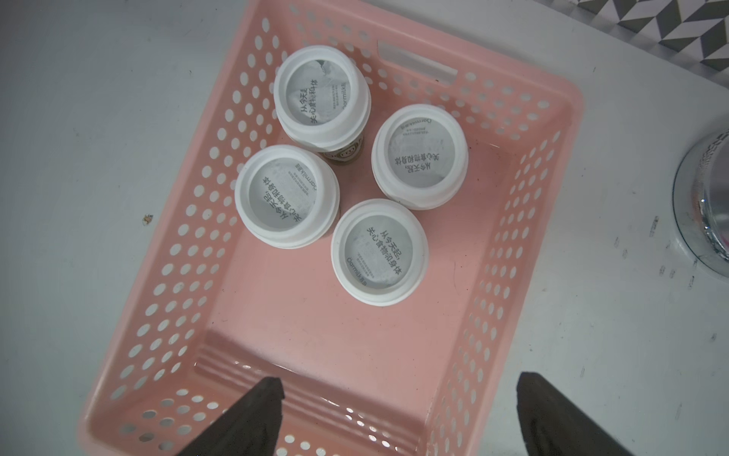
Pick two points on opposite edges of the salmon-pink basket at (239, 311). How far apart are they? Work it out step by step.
Real span ≈ 26.2 cm
Edge pixels: (166, 205), (512, 336)
Span in pixels = √((512 − 166)² + (336 − 205)²) = 370 px
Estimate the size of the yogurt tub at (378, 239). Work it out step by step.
Real span ≈ 7.1 cm
Edge pixels: (350, 208), (408, 295)
Span in pixels = √((408 − 350)² + (295 − 208)²) = 105 px
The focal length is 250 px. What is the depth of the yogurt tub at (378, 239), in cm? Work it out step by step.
Distance = focal length × real span ÷ span in pixels = 250 × 7.1 ÷ 105 = 16.9 cm
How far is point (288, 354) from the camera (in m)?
0.249
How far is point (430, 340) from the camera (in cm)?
25.0
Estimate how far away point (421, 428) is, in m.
0.244
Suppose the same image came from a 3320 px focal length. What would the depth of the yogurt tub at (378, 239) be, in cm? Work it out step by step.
Distance = focal length × real span ÷ span in pixels = 3320 × 7.1 ÷ 105 = 224.5 cm
